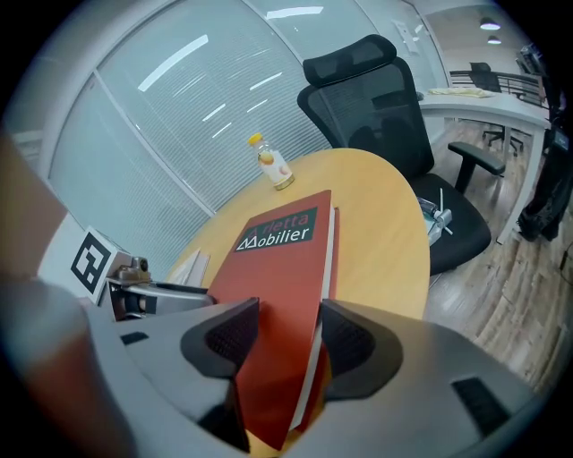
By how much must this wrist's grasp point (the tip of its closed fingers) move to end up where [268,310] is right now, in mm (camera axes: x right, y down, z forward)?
(-10, 13, -5)

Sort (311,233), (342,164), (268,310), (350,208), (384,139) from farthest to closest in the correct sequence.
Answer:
(384,139) → (342,164) → (350,208) → (311,233) → (268,310)

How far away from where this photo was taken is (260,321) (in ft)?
0.326

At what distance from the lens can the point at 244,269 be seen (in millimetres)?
139

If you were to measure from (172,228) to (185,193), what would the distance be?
0.963 ft

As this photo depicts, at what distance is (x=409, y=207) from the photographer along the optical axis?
127 millimetres

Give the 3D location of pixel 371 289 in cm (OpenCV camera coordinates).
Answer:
(7.2, 5.0, 10.2)

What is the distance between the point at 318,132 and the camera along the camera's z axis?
2.651 ft

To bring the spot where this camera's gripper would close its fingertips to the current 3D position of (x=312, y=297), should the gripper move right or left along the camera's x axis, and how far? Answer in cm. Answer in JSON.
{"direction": "right", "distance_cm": 2.5}

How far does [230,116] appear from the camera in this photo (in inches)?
24.50

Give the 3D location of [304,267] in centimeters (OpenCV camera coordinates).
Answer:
(1.4, 3.0, 11.0)

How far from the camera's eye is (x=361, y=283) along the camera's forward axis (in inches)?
4.36

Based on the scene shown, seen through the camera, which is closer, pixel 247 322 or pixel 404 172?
pixel 247 322

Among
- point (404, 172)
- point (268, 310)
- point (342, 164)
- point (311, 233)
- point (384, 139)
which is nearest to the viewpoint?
point (268, 310)

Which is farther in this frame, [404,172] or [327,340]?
[404,172]

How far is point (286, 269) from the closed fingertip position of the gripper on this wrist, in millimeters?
23

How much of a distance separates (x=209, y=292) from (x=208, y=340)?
12.3cm

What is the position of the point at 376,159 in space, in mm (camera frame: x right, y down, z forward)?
(185, -152, 234)

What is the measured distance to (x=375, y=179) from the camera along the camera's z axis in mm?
195

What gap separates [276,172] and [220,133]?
2.102 feet

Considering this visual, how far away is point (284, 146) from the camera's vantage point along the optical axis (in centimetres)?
80.0

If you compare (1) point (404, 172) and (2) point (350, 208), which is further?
(1) point (404, 172)

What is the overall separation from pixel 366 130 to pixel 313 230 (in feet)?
2.019

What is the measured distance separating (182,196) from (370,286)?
41.49 inches

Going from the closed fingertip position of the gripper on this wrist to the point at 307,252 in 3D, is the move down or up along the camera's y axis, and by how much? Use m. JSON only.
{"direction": "up", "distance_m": 0.035}

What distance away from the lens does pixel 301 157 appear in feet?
1.850

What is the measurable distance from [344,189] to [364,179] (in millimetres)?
41
